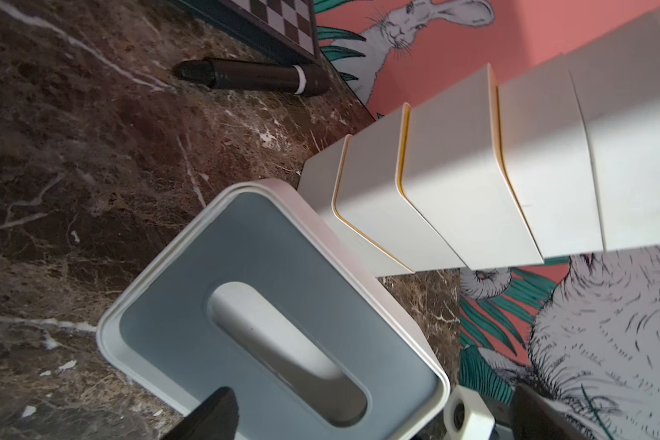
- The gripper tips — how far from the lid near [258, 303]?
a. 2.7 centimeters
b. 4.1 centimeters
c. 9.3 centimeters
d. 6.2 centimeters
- c. 9.3 centimeters
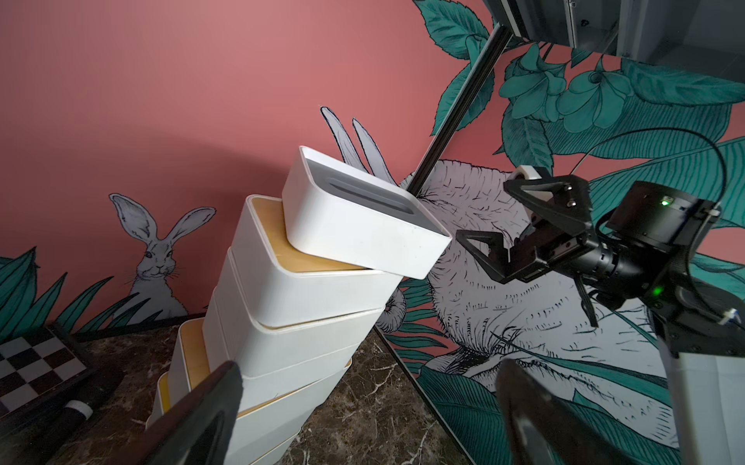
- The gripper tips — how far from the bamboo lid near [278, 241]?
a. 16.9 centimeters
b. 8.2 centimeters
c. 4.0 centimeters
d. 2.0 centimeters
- a. 16.9 centimeters
